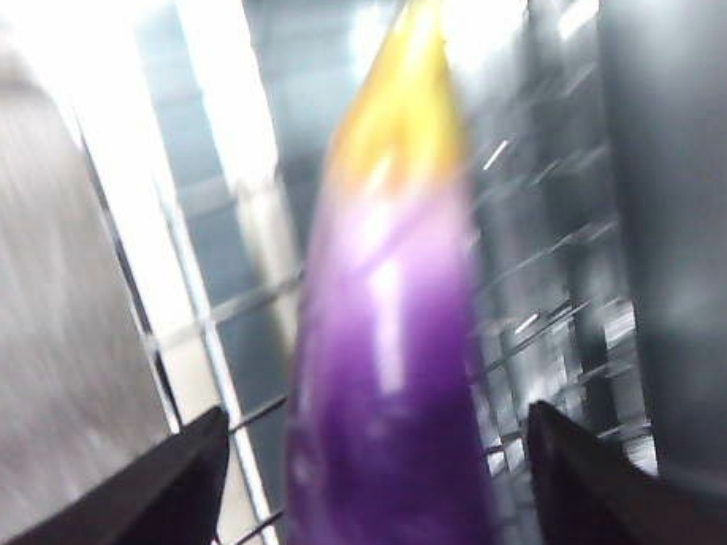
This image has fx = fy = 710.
I'd like to know the distance between the surface at [536, 487] and the surface at [604, 257].
Estimated: 19.2cm.
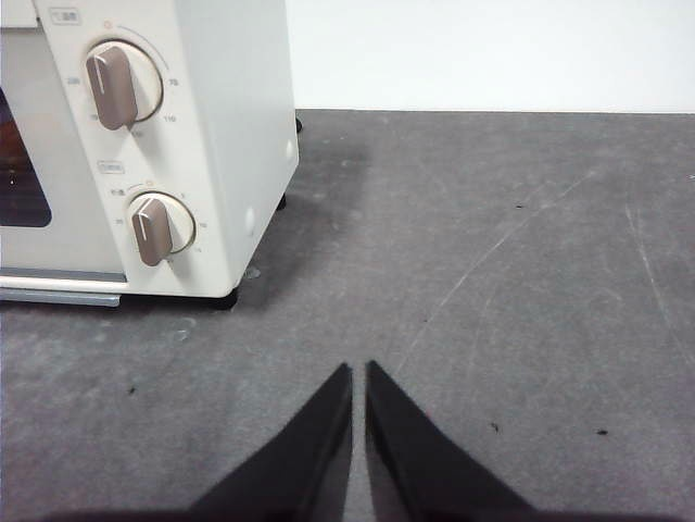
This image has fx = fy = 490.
I'd like to know the distance between the surface at [53, 258] and the surface at [569, 319].
Estimated: 32.5cm.
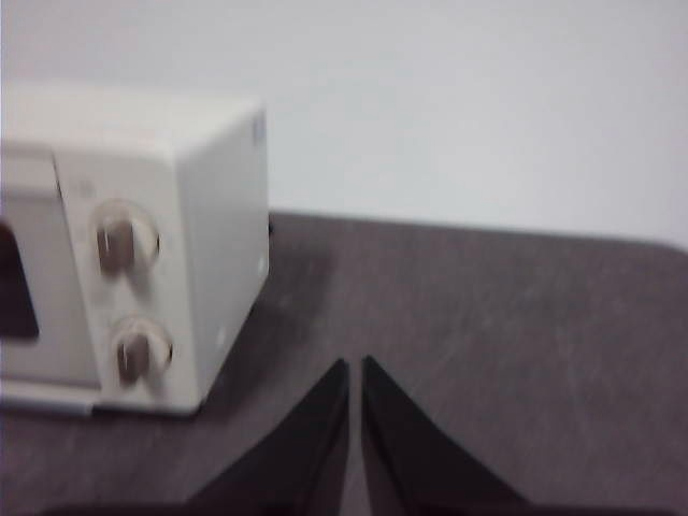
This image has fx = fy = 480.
I'd like to know the distance between the surface at [581, 241] and the surface at [25, 165].
Estimated: 71.5cm.
